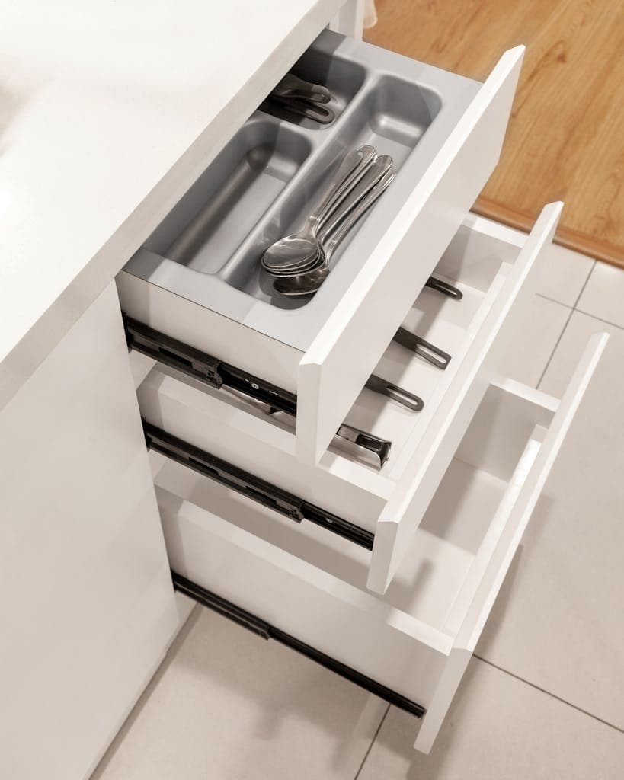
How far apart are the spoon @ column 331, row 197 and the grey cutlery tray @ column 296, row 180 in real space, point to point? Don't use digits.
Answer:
five centimetres
